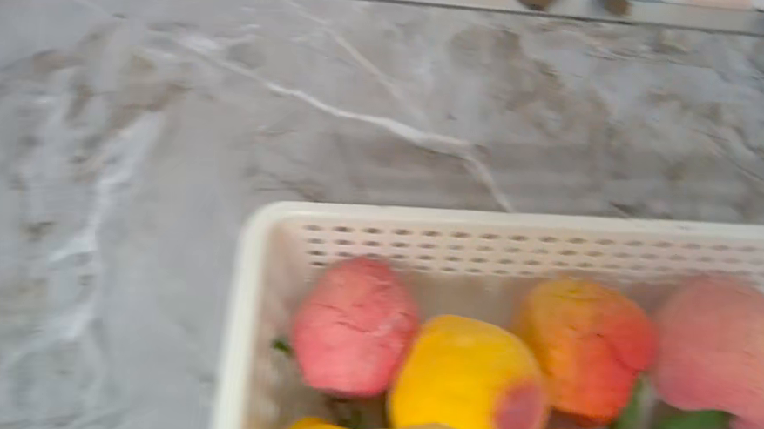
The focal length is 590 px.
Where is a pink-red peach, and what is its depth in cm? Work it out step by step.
Position in the image: (736, 364)
Endpoints: (712, 409), (756, 289)
Apparent span = sqrt((756 - 712)^2 + (409 - 289)^2) = 128 px
Actual span: about 6.0 cm
Depth = focal length * actual span / apparent span = 590 * 6.0 / 128 = 27.7 cm
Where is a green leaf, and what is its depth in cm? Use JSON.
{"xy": [679, 425], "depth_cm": 30.1}
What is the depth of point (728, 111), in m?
0.418
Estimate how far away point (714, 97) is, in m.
0.422
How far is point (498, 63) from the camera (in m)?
0.424
